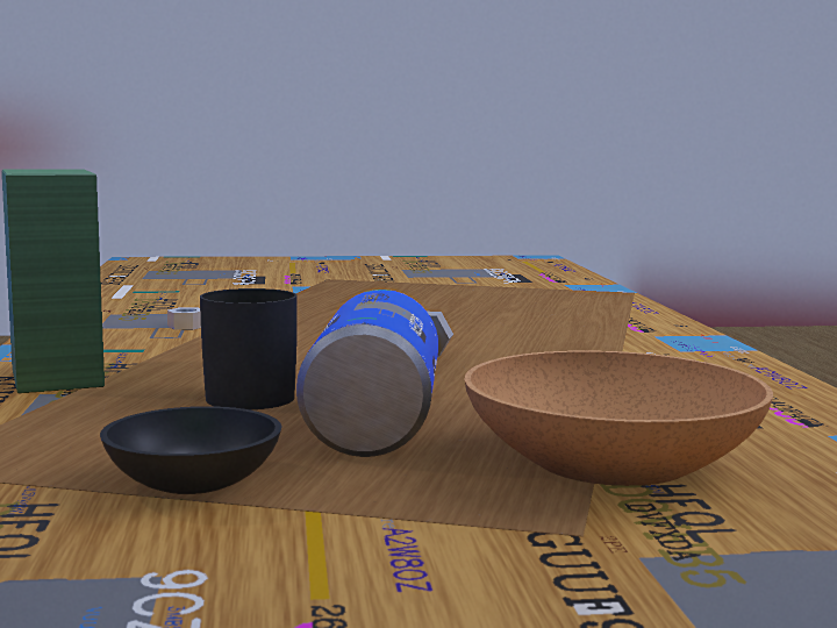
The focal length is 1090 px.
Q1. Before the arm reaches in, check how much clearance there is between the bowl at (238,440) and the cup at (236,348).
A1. Approx. 8.4 cm

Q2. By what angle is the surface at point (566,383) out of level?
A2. Approx. 53 deg

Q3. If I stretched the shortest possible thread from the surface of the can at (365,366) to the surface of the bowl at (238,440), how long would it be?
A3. Approx. 1.9 cm

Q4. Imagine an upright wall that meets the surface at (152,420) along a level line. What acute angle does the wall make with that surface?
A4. Approx. 19 deg

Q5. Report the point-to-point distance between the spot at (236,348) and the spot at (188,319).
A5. Approx. 25.7 cm

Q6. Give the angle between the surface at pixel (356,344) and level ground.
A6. Approx. 90 deg

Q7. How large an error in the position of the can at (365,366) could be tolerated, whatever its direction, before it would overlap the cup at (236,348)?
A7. Approx. 1.7 cm

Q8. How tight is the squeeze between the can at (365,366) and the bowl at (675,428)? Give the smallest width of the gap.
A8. Approx. 1.6 cm

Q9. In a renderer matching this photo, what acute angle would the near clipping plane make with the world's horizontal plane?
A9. Approx. 80 deg

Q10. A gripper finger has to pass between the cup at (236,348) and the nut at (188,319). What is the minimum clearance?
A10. Approx. 20.3 cm

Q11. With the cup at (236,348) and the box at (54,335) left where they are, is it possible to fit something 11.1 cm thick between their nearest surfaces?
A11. No

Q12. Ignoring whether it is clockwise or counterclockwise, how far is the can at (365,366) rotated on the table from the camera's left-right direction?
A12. Approx. 87 deg

